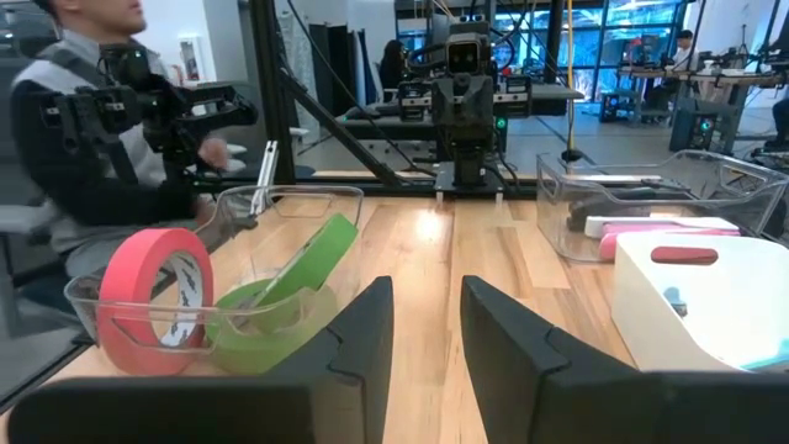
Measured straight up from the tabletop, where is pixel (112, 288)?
9.8 cm
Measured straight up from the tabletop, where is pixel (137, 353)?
4.9 cm
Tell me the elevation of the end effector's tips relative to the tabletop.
18.2 cm
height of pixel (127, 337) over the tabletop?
6.7 cm
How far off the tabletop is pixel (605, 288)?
0.0 cm
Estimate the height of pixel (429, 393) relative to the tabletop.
0.0 cm
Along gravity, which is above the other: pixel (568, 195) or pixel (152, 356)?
pixel (568, 195)
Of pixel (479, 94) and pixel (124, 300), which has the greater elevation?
pixel (479, 94)
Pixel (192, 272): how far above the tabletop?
6.7 cm
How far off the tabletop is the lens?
24.0 cm
